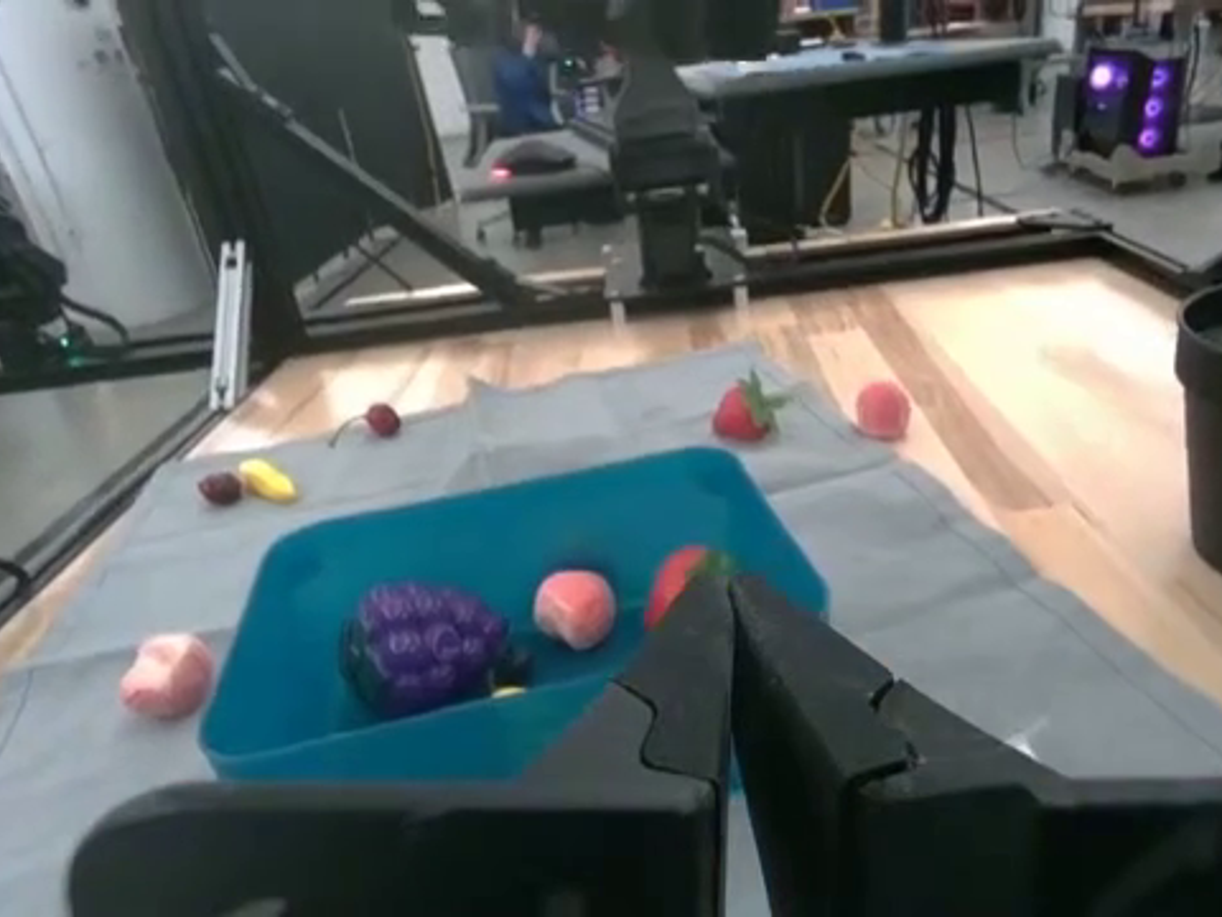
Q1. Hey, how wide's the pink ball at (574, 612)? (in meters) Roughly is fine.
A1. 0.03 meters

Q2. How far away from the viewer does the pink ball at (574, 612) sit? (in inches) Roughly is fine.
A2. 13 inches

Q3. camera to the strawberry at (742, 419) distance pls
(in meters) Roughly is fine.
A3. 0.48 meters

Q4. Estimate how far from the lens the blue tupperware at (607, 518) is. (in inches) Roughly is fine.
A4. 14 inches

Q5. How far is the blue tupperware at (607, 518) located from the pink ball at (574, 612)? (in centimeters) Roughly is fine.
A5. 5 centimeters

